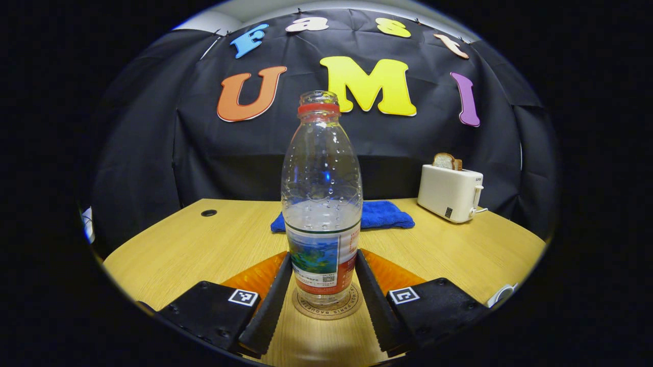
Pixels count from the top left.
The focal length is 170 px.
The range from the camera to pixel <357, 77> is 44.0 centimeters.
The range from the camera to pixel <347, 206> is 10.0 centimeters.
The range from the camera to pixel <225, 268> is 19.0 centimeters.
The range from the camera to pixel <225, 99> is 46.8 centimeters.
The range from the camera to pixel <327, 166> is 9.5 centimeters.
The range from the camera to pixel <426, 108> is 46.8 centimeters.
